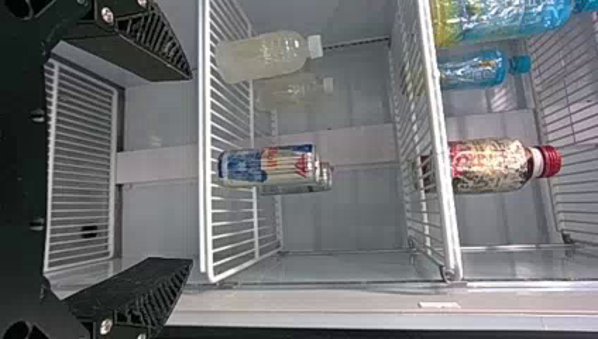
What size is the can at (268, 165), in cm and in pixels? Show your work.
Actual span ≈ 13.1 cm
Endpoints: (218, 168), (316, 164)
Apparent span = √((316 - 218)² + (168 - 164)²) = 98 px
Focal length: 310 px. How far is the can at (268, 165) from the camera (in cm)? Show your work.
Depth = focal length × actual span / apparent span = 310 × 13.1 / 98 = 41.4 cm
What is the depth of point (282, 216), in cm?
71.6
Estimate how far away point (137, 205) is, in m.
0.81
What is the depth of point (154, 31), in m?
0.13
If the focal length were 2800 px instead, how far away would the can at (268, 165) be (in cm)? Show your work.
Depth = focal length × actual span / apparent span = 2800 × 13.1 / 98 = 374.3 cm
